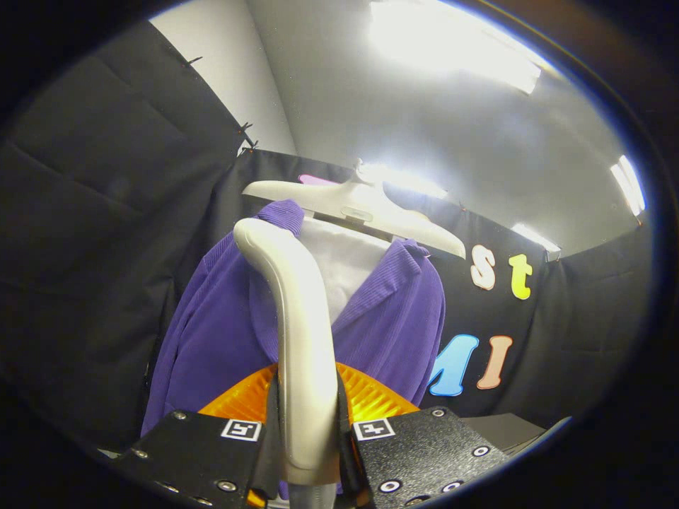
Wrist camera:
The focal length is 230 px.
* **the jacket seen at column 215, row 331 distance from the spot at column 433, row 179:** 3197 mm
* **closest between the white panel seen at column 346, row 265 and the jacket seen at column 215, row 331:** The jacket
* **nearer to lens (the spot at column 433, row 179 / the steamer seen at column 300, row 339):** The steamer seen at column 300, row 339
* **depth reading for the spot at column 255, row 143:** 1313 mm
